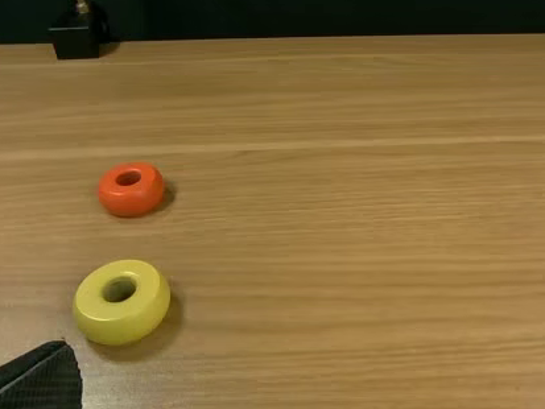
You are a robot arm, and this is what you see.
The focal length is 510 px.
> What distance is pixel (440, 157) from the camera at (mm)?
~389 millimetres
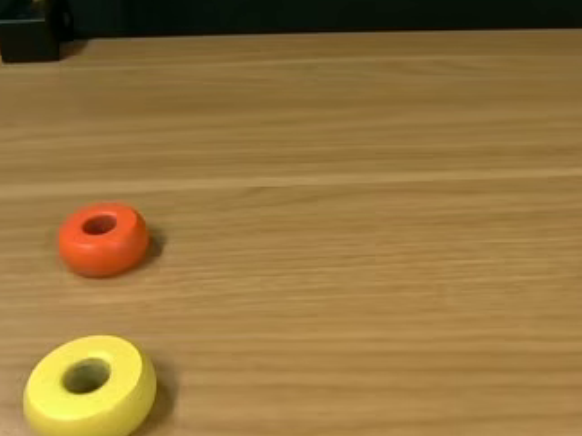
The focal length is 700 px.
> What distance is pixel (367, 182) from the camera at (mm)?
~410 millimetres
